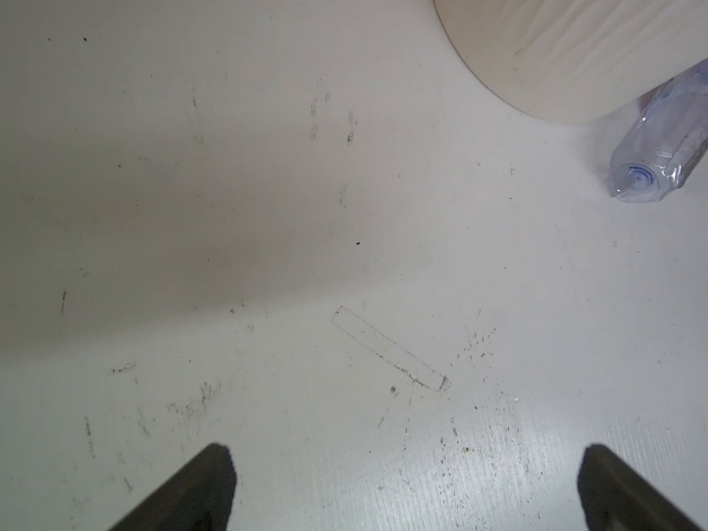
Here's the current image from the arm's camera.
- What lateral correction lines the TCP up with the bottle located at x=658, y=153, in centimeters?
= right by 18.3
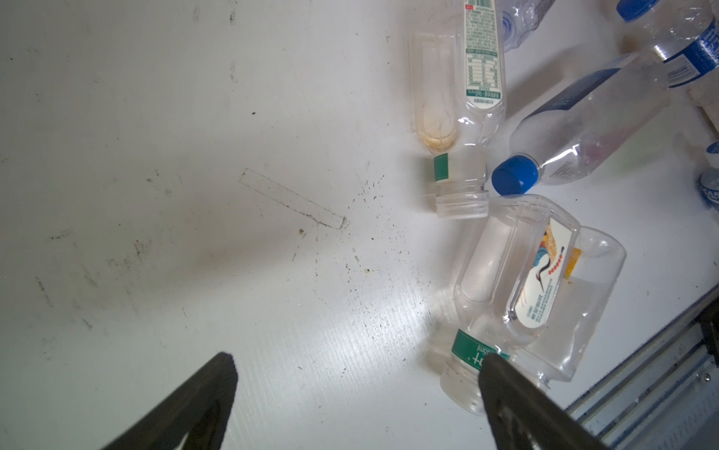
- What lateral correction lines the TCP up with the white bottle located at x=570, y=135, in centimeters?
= right by 16.7
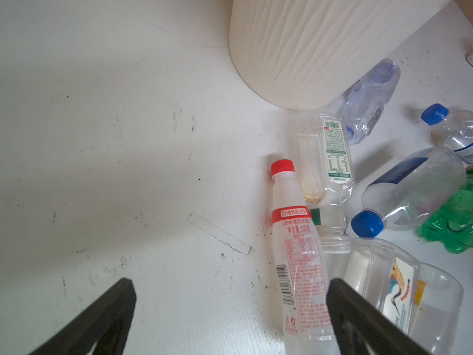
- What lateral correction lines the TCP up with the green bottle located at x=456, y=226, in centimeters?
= right by 29.9
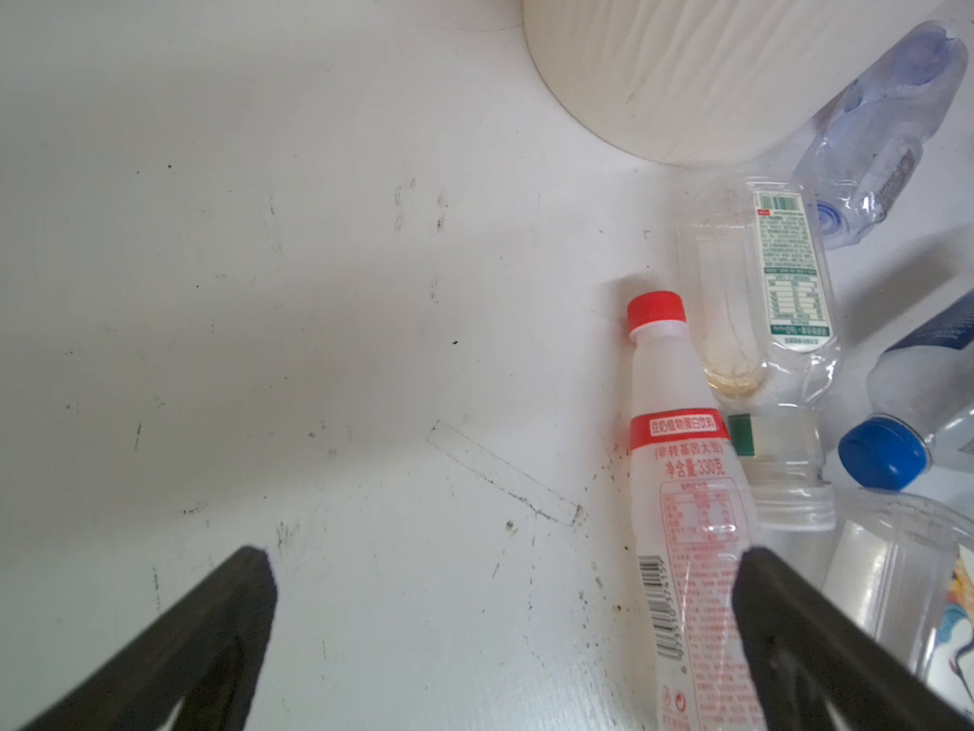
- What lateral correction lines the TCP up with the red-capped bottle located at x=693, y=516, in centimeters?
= right by 7.9
